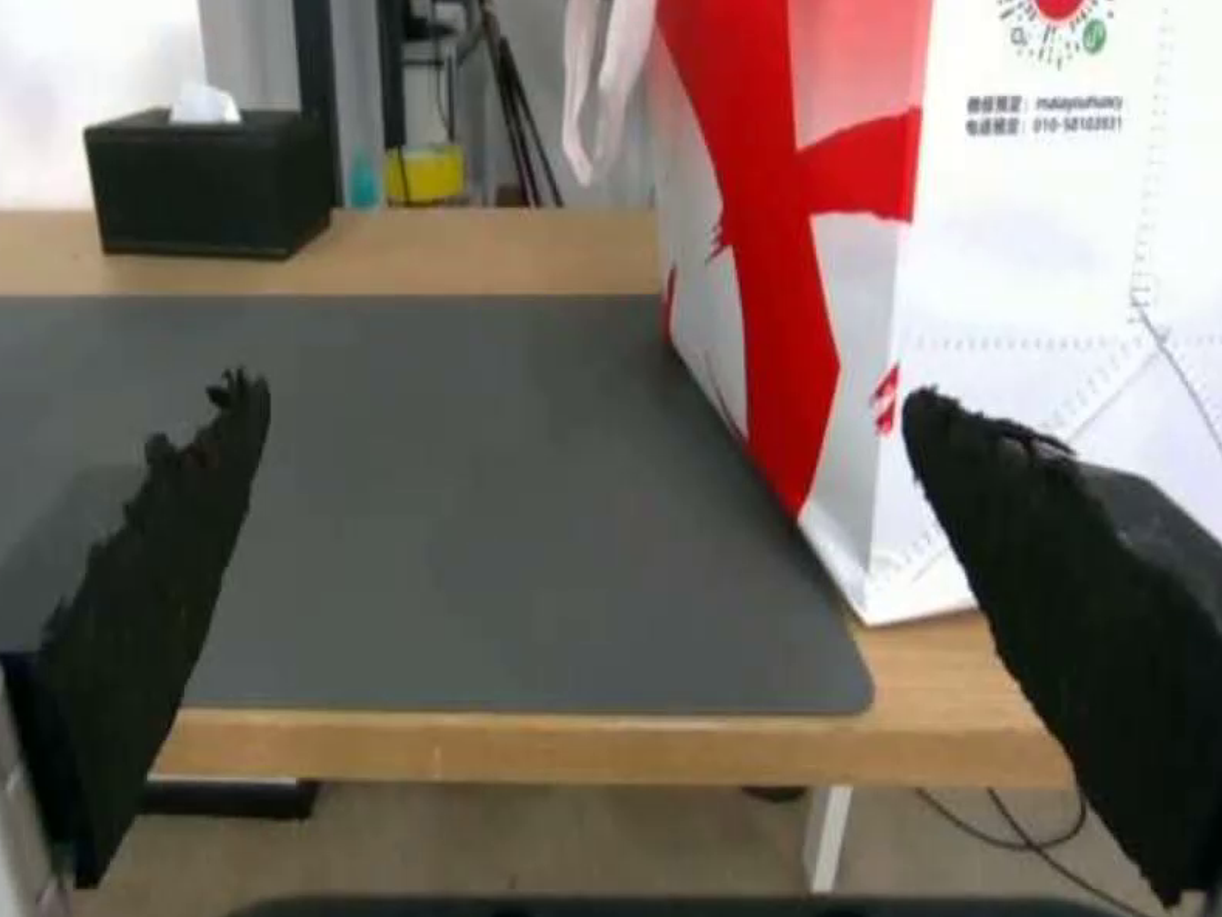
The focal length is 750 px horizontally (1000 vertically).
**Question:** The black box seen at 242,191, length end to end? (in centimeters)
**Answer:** 23.5 cm

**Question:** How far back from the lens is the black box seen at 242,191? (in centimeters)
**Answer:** 71.6 cm

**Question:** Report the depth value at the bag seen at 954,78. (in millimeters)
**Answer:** 267 mm

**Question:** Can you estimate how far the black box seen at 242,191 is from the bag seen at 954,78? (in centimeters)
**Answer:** 62.1 cm

